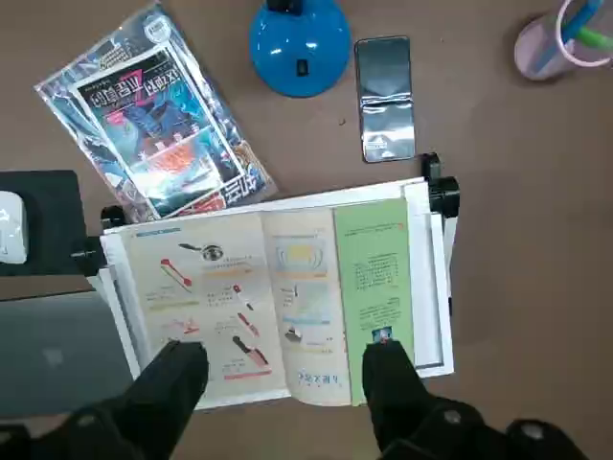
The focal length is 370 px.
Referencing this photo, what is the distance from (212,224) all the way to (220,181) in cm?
12.6

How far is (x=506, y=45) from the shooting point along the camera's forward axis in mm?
512

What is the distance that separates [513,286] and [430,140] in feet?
0.886

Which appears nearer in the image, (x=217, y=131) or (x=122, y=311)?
(x=122, y=311)

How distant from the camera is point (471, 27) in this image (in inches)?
19.96

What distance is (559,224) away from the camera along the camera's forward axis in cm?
56.5

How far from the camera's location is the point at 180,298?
45.8 cm

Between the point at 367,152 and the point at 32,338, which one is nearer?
the point at 367,152

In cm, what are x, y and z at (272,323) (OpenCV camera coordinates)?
(-4.6, 11.2, 46.4)

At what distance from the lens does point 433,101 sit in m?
0.528

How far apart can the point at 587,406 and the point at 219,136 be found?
75.7 centimetres

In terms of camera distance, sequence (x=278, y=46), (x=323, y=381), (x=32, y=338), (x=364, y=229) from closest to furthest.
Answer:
(x=364, y=229), (x=323, y=381), (x=278, y=46), (x=32, y=338)

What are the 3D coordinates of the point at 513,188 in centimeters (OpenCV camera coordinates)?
(30.7, -6.8, 55.3)

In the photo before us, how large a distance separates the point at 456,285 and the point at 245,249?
13.66 inches

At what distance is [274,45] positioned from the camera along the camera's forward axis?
0.503 meters

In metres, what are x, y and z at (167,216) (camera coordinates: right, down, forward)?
(-0.203, -0.025, 0.527)

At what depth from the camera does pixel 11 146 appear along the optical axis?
0.542m

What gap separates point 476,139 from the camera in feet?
1.768

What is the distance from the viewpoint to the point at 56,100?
20.55 inches

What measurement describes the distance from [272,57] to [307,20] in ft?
0.217

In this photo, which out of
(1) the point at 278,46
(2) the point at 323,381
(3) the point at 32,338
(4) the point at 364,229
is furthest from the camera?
(3) the point at 32,338

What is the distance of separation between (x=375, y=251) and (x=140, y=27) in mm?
437
